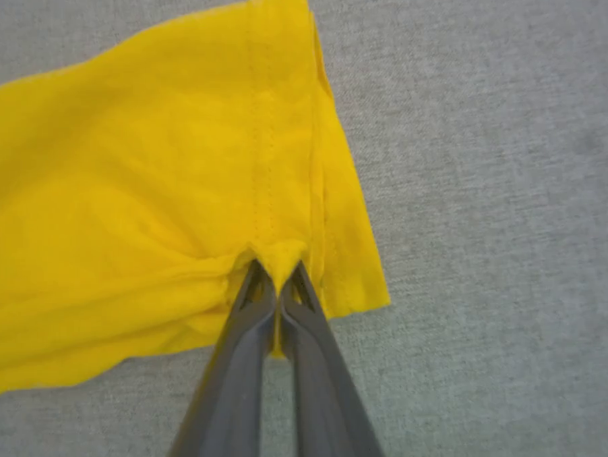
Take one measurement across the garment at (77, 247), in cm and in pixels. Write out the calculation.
Real size ≈ 11.1 cm
Edge pixels: (33, 75), (109, 368)
Size in the image = √((109 - 33)² + (368 - 75)²) = 303 px
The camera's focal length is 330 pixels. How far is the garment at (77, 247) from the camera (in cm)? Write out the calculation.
Depth = focal length · real size / size in the image = 330 · 11.1 / 303 = 12.1 cm
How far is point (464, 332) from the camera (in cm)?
10.0
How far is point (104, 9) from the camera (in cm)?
13.1
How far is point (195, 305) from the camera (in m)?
0.104
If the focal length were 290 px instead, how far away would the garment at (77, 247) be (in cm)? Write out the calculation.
Depth = focal length · real size / size in the image = 290 · 11.1 / 303 = 10.6 cm
